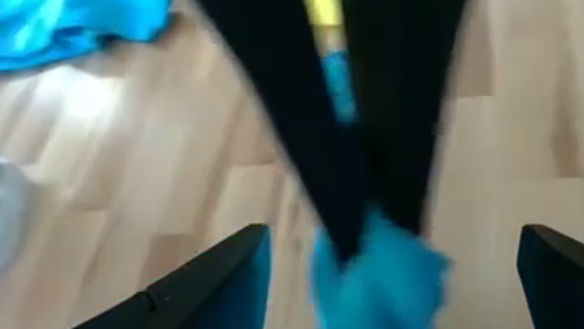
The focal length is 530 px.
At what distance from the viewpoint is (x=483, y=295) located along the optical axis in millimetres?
259

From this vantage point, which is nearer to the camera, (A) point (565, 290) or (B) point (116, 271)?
(A) point (565, 290)

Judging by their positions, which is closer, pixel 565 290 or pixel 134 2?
pixel 565 290

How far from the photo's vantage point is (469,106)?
0.32 meters

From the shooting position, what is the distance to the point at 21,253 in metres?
0.40

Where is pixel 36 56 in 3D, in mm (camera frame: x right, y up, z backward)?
(-239, 103, -529)

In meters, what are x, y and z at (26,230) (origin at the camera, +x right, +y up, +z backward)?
(-0.191, -0.048, -0.409)

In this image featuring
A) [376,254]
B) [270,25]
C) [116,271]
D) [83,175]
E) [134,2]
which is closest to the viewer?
[270,25]

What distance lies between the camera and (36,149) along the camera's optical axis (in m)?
0.46

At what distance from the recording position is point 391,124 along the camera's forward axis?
7.9 centimetres

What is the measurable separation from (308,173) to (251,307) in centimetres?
2.8

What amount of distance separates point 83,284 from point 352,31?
1.094ft

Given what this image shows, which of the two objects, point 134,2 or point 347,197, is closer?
point 347,197

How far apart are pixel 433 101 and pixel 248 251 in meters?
0.04

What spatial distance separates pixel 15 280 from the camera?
0.39 m

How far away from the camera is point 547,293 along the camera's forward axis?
89mm

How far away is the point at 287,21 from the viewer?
0.07m

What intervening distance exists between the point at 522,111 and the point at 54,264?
0.33 metres

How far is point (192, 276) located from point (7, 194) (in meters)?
0.38

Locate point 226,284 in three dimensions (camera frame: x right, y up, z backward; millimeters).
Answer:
(-9, -18, -79)

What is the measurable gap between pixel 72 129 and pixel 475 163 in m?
0.33

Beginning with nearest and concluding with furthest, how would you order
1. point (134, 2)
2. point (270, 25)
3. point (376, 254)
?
point (270, 25) < point (376, 254) < point (134, 2)

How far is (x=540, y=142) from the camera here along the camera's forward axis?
29.1 centimetres
